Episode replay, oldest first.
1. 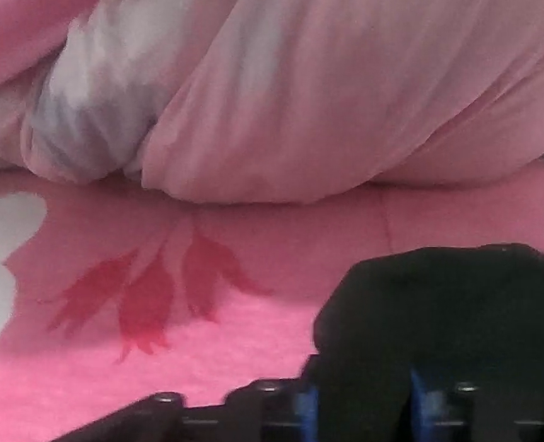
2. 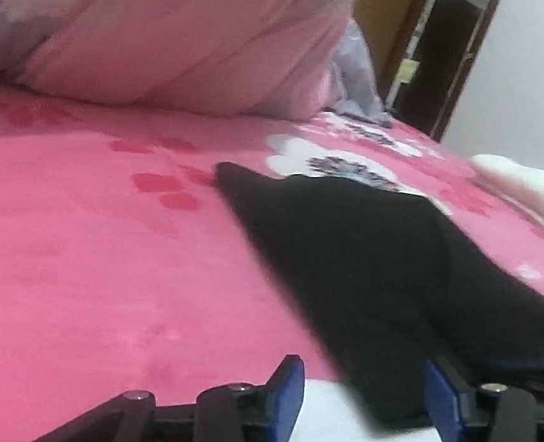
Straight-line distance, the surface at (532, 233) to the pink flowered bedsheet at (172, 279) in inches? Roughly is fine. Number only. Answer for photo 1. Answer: 10
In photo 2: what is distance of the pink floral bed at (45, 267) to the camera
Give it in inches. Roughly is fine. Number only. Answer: 8
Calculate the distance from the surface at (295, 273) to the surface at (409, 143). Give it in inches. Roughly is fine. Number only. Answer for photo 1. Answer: 4
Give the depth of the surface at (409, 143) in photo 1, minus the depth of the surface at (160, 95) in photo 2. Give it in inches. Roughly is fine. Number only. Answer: -11
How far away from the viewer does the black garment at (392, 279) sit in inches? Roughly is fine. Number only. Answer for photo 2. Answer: 12
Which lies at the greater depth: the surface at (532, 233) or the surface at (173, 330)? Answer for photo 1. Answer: surface at (532, 233)
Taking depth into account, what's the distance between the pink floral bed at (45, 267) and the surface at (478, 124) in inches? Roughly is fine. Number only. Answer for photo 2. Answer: 88
